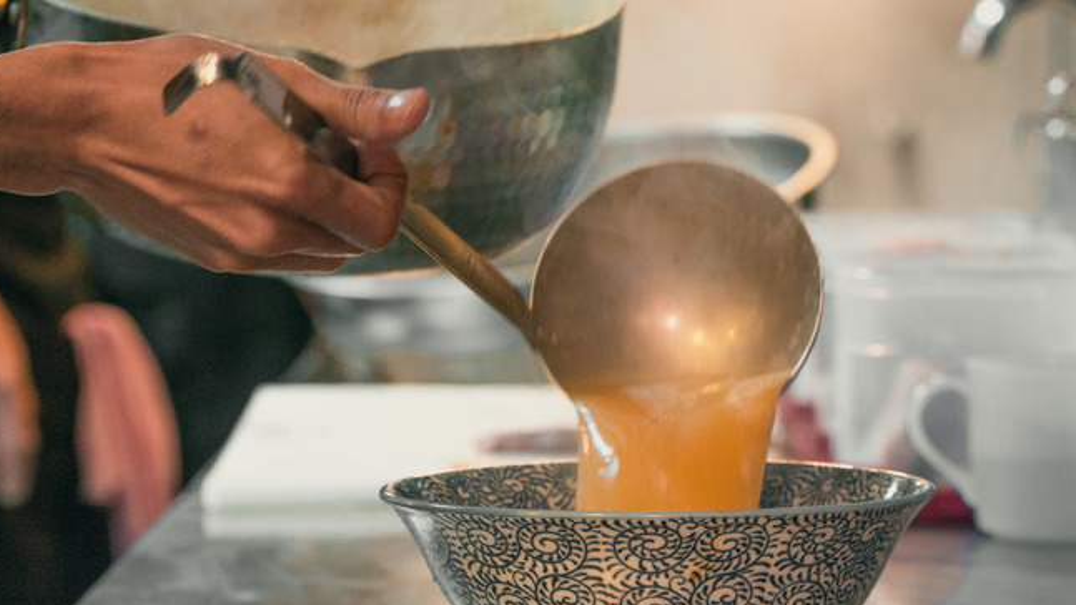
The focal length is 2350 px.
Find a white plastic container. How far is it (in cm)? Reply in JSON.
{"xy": [940, 316], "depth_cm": 129.2}
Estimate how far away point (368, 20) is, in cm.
89.1
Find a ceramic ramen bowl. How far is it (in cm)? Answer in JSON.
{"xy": [656, 582], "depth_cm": 82.7}
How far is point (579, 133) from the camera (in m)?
0.944
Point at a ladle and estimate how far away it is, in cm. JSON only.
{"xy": [619, 263], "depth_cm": 93.8}
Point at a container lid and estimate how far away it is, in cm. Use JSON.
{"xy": [950, 255], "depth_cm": 142.4}
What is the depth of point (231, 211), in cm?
81.2
